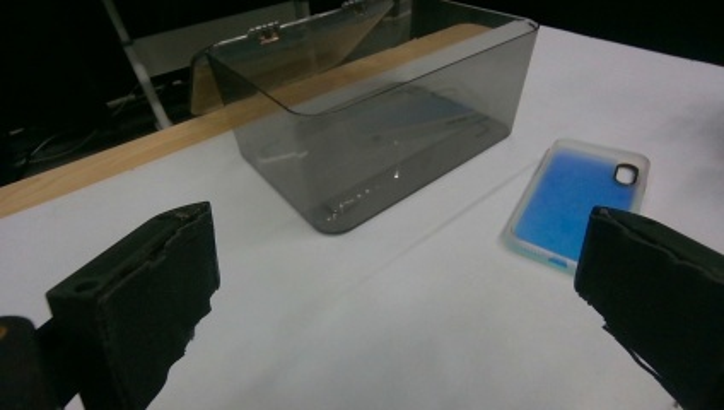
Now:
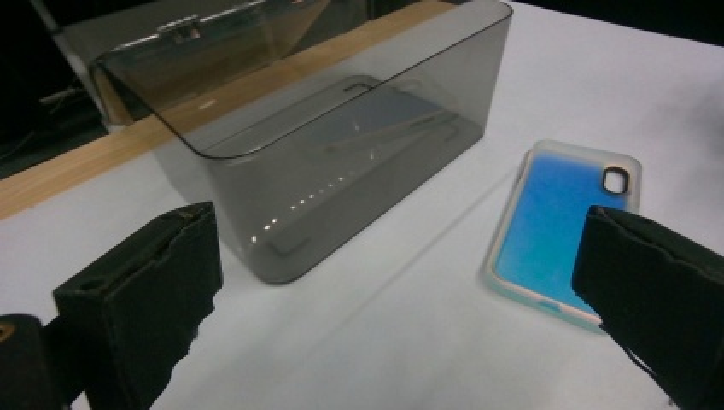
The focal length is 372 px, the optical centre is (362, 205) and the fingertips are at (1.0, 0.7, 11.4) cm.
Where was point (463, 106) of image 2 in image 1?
[493, 109]
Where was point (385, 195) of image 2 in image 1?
[420, 178]
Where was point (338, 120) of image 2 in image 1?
[385, 113]
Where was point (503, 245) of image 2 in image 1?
[522, 216]
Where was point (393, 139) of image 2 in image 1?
[431, 133]
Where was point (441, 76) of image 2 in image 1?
[474, 83]
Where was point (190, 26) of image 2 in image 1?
[272, 30]
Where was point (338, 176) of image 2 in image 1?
[383, 158]
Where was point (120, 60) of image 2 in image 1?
[221, 53]
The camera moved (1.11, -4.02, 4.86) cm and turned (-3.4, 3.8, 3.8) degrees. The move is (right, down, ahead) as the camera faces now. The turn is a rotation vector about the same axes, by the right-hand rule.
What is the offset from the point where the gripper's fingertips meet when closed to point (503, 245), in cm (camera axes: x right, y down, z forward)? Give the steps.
Match in image 1: (522, 216)
Lens distortion: small
Corrected for the turn = (522, 216) rotated by (3.4, -3.8, -3.8) degrees = (493, 184)
Shift in y = 184 − 245 = -61 px
Pixels from centre = 184 − 205 = -21 px
Depth = (focal length × move down − pixels from centre × move ahead) ÷ shift = (372 × (-4.02) − (-21) × 4.86) ÷ (-61) = (-1495.44 − (-102.06)) ÷ (-61) = -1393.38 ÷ (-61) = 22.8 cm
Right of the camera = (x − centre x) × depth ÷ focal length = (503 − 362) × 22.8 ÷ 372 = 8.6 cm
Down from the camera = (y − centre y) × depth ÷ focal length = (245 − 205) × 22.8 ÷ 372 = 2.5 cm
From the fingertips = (right, down, depth) − fingertips = (8.6, 2.5, 22.8) − (1.0, 0.7, 11.4) = (7.6, 1.8, 11.4) cm
Between the fingers? no
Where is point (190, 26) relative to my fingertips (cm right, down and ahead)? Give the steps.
Match in image 1: (272, 30)
Lens distortion: small
Corrected for the turn = (272, 30) rotated by (3.4, -3.8, -3.8) degrees = (229, 6)
Shift in x = 229 − 190 = 39 px
Pixels from centre = 229 − 362 = -133 px
Depth = (focal length × move right − pixels from centre × move ahead) ÷ shift = (372 × 1.11 − (-133) × 4.86) ÷ 39 = (412.92 − (-646.38)) ÷ 39 = 1059.3 ÷ 39 = 27.2 cm
Right of the camera ≈ -12.7 cm
Down from the camera ≈ -13.2 cm
From the fingertips = (right, down, depth) − fingertips = (-12.7, -13.2, 27.2) − (1.0, 0.7, 11.4) = (-13.7, -13.9, 15.8) cm
Between the fingers? no
